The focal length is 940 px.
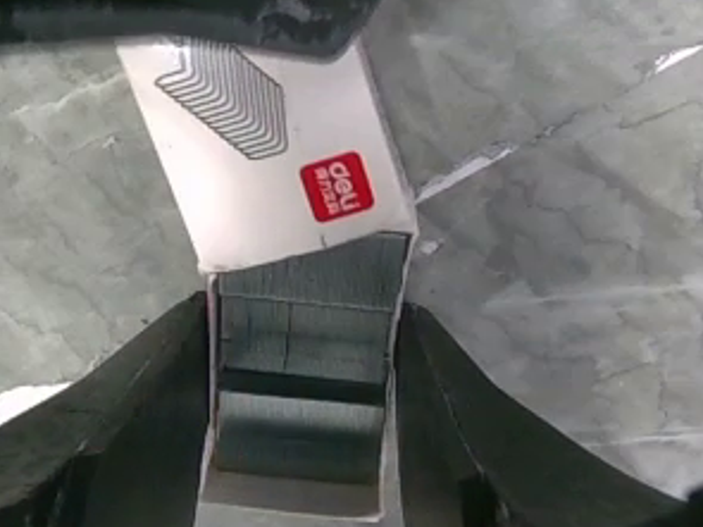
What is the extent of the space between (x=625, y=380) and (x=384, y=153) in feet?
0.192

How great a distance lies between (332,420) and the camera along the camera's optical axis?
0.473ft

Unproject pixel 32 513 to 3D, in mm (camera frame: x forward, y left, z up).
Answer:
(70, 24, -18)

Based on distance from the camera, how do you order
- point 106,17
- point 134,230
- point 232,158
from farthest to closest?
point 134,230 > point 232,158 > point 106,17

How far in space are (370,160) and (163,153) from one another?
0.096ft

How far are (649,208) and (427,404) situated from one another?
0.184 ft

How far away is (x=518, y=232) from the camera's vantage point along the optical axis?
0.476 feet

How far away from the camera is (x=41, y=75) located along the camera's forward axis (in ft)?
0.455

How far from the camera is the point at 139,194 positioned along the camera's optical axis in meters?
0.146

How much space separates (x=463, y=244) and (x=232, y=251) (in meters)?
0.037

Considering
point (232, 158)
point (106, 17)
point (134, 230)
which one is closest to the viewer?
point (106, 17)

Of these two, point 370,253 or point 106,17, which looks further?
point 370,253

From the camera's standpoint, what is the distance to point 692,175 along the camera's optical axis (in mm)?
139

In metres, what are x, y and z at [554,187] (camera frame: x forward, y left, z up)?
(0.141, -0.030, 0.012)

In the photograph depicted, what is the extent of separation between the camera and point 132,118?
0.462 ft

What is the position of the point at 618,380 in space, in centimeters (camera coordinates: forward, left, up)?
(15.6, -4.4, -1.9)

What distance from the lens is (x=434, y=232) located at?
14.6cm

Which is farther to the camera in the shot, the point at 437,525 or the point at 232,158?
the point at 232,158

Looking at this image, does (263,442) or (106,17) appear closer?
(106,17)

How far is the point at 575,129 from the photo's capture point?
0.450ft

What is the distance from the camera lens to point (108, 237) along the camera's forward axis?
5.92 inches

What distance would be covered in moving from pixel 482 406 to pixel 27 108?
0.277 ft

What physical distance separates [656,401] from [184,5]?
111 mm
